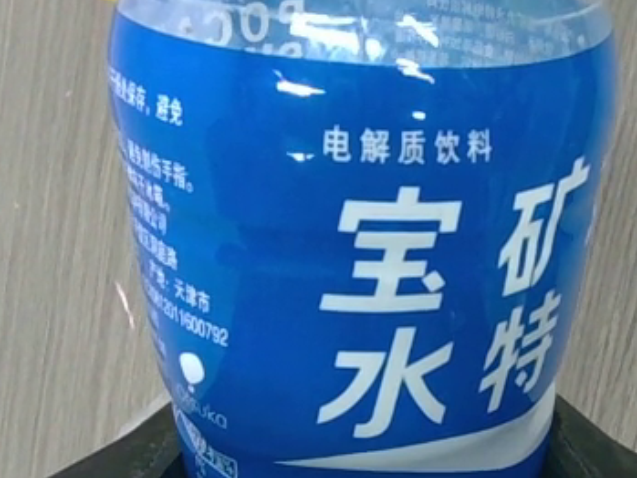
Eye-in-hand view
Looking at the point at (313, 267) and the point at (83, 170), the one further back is the point at (83, 170).
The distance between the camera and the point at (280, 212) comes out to 7.4 centimeters.
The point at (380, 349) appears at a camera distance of 7.9 centimeters.
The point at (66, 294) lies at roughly 41.5 centimeters from the camera.
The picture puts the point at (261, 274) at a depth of 7.7 centimeters.
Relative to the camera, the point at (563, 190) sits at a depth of 8.0 centimeters.
